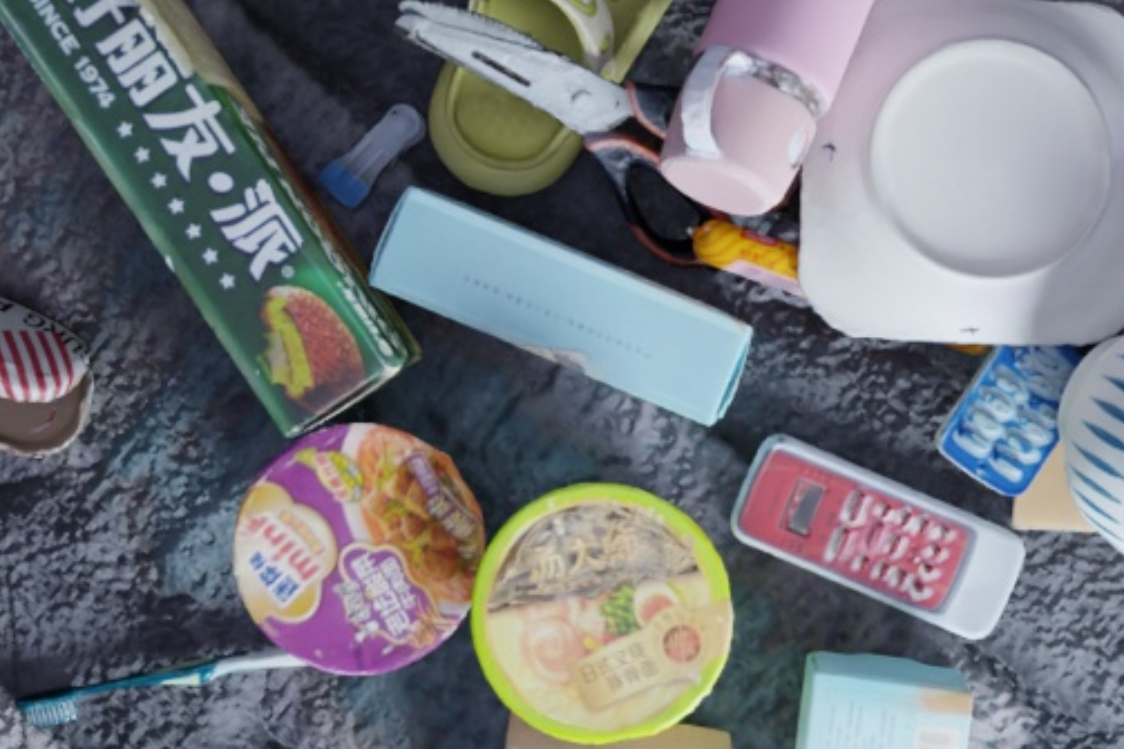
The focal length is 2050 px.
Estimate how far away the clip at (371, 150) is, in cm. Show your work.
Edges: (330, 198), (418, 110)
True size ≈ 5.9 cm
Apparent size = sqrt((418 - 330)^2 + (198 - 110)^2) = 124 px
Depth = focal length * true size / apparent size = 2050 * 5.9 / 124 = 97.5 cm
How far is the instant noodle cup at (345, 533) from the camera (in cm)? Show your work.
Edges: (233, 542), (487, 542)
True size ≈ 11.7 cm
Apparent size = 487 - 233 = 254 px
Depth = focal length * true size / apparent size = 2050 * 11.7 / 254 = 94.4 cm
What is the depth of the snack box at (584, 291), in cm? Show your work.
Edges: (382, 231), (740, 380)
True size ≈ 18.0 cm
Apparent size = sqrt((740 - 382)^2 + (380 - 231)^2) = 388 px
Depth = focal length * true size / apparent size = 2050 * 18.0 / 388 = 95.1 cm
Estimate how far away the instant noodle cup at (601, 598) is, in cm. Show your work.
Edges: (470, 614), (734, 614)
True size ≈ 11.9 cm
Apparent size = 734 - 470 = 264 px
Depth = focal length * true size / apparent size = 2050 * 11.9 / 264 = 92.4 cm
